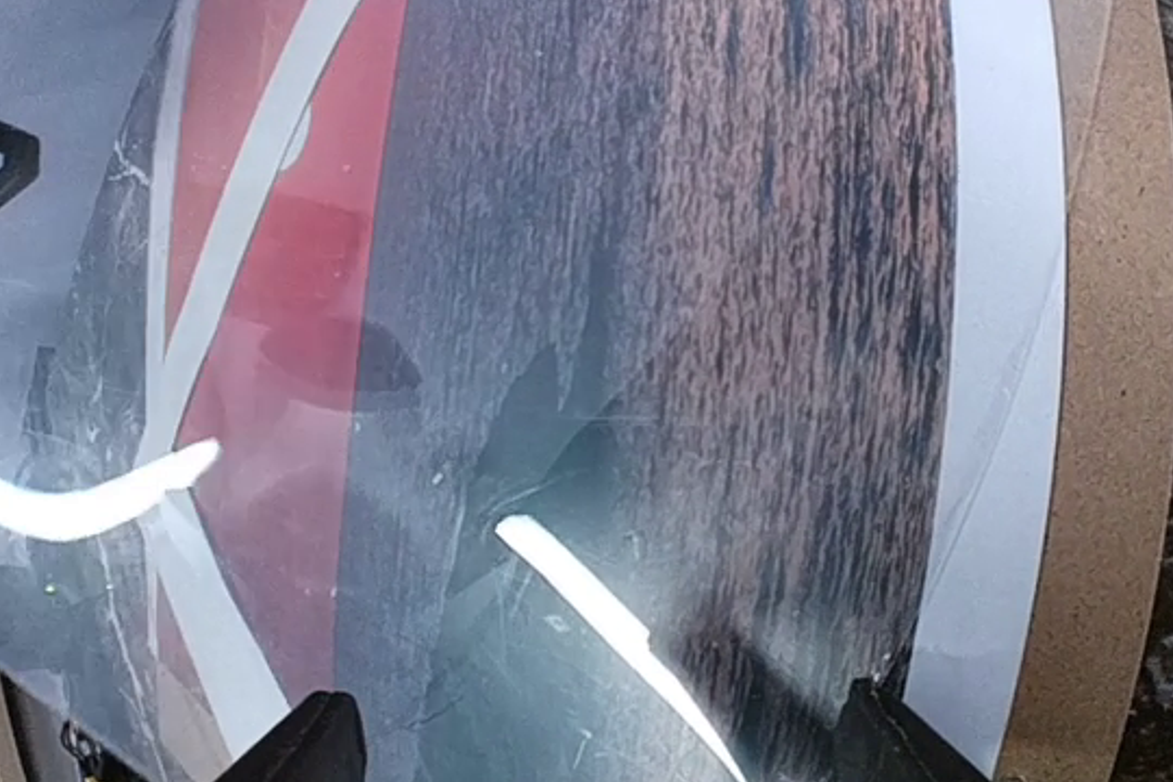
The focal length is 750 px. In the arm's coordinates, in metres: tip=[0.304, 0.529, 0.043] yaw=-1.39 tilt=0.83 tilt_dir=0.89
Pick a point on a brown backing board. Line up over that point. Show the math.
Brown backing board: pixel (1117, 442)
Spot straight below the gripper: (690, 691)
Gap right in the picture ≈ 0.066 m
Gap up in the picture ≈ 0.038 m
Picture right, in the arm's axes = (cos(yaw), sin(yaw)) = (cos(-1.39), sin(-1.39)) = (0.180, -0.984)
Picture up, in the arm's axes = (-sin(yaw), cos(yaw)) = (0.984, 0.180)
Move = gap right × picture right + gap up × picture up = 0.066 × (0.180, -0.984) + 0.038 × (0.984, 0.180) = (0.049, -0.058) m
Target = tip + move = (0.304, 0.529) + (0.049, -0.058) = (0.353, 0.471) m
Length of the move = √(0.049² + (-0.058)²) = 0.076 m
Lined up before moving (within 0.02 m)? 0.076 ≥ 0.02, so no
